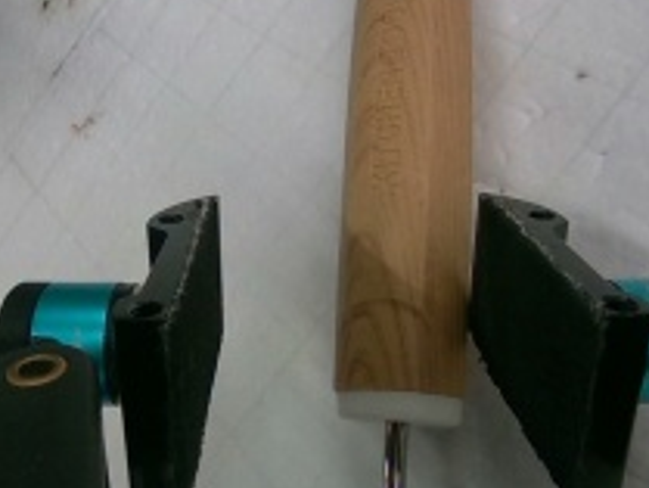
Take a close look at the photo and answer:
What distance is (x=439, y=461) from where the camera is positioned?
0.117 metres

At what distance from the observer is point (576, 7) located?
0.126 meters

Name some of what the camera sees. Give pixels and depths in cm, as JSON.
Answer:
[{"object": "wooden handle", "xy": [402, 150], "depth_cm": 12.0}]

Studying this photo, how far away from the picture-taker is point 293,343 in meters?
0.136

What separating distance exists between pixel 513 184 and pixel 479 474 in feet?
0.163

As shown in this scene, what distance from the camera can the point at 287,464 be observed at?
130mm

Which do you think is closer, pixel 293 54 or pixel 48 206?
pixel 293 54

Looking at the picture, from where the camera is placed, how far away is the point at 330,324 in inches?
5.24

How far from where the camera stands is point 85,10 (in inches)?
7.97

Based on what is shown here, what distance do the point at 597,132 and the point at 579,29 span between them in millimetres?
21

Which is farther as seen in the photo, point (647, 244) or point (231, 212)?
point (231, 212)

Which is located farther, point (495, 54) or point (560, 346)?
point (495, 54)

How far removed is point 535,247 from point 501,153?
49mm

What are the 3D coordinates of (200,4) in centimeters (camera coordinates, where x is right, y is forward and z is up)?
(-3.3, 17.7, 6.4)

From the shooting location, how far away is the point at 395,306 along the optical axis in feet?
0.373

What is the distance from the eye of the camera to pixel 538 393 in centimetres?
8.0

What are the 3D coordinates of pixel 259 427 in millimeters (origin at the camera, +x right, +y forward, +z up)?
(-13, 135, -36)

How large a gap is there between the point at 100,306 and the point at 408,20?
81 millimetres
